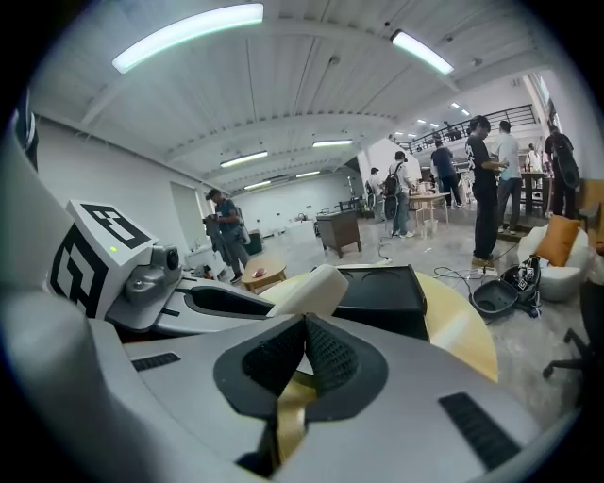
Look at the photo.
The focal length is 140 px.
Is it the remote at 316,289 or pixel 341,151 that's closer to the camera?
The remote at 316,289.
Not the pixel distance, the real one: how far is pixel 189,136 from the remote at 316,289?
Around 349 cm.
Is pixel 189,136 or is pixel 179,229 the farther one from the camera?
Pixel 179,229.
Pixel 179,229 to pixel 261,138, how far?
Around 281 cm.
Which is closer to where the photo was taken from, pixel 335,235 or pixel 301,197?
Pixel 335,235.
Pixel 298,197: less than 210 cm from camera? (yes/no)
No.
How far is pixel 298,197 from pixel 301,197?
Around 10 cm.
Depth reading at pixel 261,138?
Around 288 cm.
